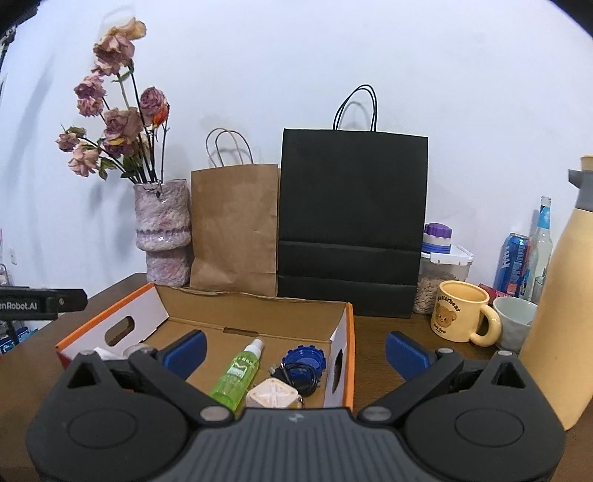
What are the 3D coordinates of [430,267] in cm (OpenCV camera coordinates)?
(23.8, -0.1, 45.4)

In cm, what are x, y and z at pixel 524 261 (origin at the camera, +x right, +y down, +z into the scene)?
(49.6, -1.4, 45.3)

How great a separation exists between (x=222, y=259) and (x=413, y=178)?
15.76 inches

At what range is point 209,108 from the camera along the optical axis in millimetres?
531

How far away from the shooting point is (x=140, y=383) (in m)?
0.073

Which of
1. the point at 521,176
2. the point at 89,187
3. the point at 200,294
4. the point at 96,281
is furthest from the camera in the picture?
the point at 96,281

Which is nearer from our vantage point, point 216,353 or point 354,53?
point 216,353

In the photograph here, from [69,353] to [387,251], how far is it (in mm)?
496

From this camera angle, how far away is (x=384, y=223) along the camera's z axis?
17.30 inches

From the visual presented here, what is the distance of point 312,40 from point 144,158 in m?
0.444

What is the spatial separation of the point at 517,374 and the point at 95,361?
0.448 feet

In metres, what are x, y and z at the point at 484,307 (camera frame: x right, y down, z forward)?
(0.293, 0.062, 0.358)

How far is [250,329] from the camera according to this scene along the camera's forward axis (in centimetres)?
41.7

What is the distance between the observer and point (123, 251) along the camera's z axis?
0.696 meters

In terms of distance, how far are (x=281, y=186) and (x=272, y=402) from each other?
0.345 metres

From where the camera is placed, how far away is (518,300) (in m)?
0.384

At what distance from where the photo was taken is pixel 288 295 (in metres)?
0.506

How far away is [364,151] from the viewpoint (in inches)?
16.34

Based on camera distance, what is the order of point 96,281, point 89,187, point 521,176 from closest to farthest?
1. point 521,176
2. point 89,187
3. point 96,281

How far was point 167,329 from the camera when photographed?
410mm

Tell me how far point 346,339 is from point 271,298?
0.441 feet

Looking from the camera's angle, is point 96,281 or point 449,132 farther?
point 96,281

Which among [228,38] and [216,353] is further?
[228,38]
